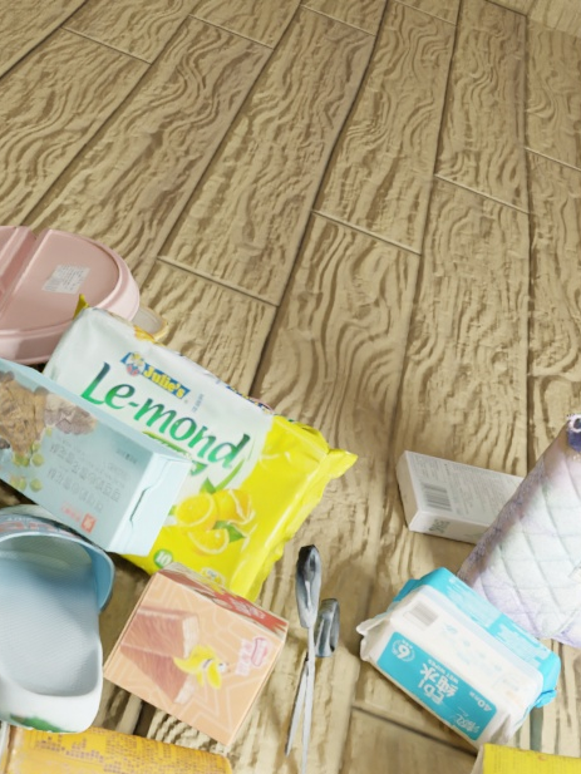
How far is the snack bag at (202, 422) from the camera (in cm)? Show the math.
Edges: (43, 370), (306, 519)
Actual size ≈ 23.0 cm
Size in the image = √((306 - 43)² + (519 - 370)²) = 302 px
Focal length ≈ 1150 px
Depth = focal length · actual size / size in the image = 1150 · 23.0 / 302 = 87.6 cm
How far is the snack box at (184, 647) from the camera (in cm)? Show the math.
Edges: (129, 615), (263, 687)
Actual size ≈ 10.1 cm
Size in the image = √((263 - 129)² + (687 - 615)²) = 152 px
Depth = focal length · actual size / size in the image = 1150 · 10.1 / 152 = 76.4 cm
